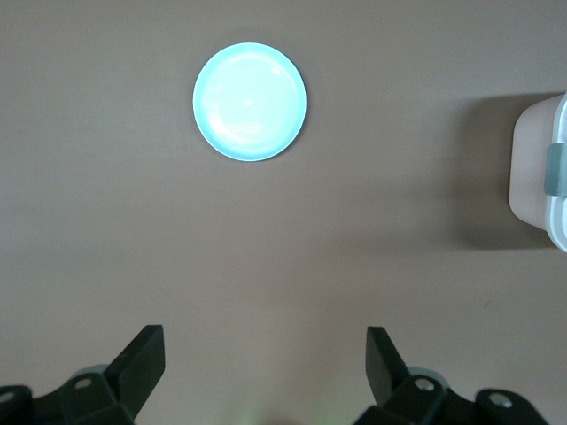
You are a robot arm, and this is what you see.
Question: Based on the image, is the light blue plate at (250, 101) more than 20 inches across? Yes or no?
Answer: no

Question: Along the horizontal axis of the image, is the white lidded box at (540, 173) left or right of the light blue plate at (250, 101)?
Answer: right

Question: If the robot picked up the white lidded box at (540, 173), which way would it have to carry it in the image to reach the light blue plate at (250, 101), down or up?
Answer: up

